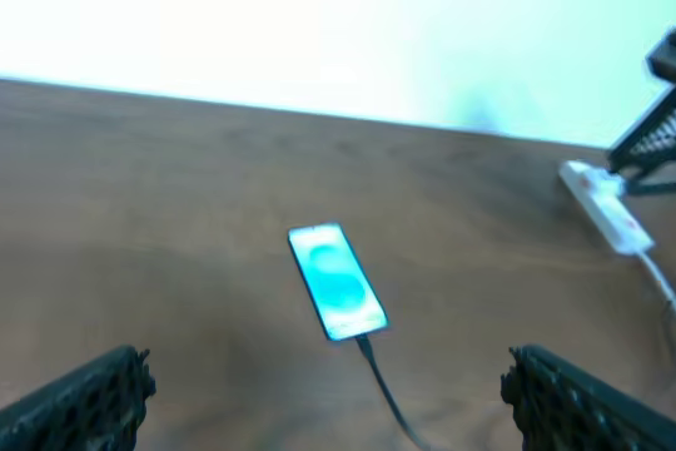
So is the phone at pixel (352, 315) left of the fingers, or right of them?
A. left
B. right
B. right
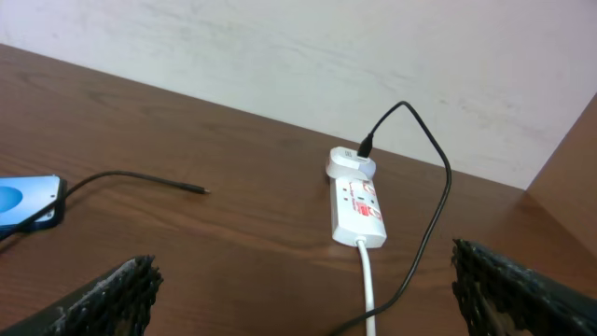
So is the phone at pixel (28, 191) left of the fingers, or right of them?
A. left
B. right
A. left
